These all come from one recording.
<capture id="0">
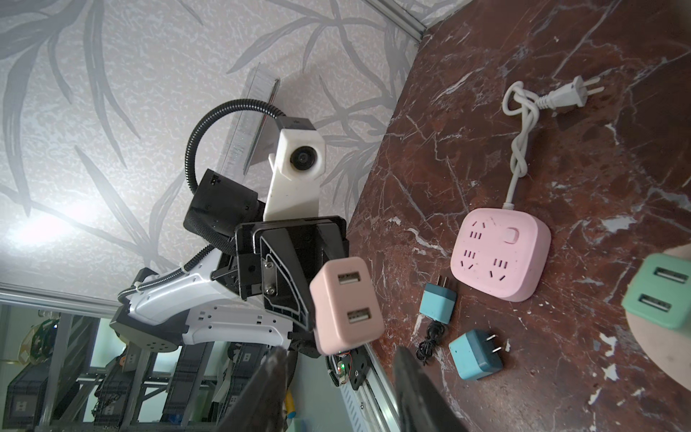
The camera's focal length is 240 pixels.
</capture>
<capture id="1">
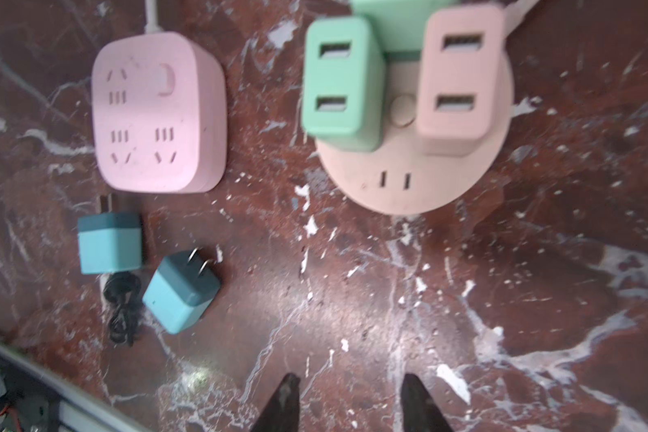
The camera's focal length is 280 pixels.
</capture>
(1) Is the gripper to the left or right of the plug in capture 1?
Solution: Right.
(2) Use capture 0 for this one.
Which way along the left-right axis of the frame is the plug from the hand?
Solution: Right.
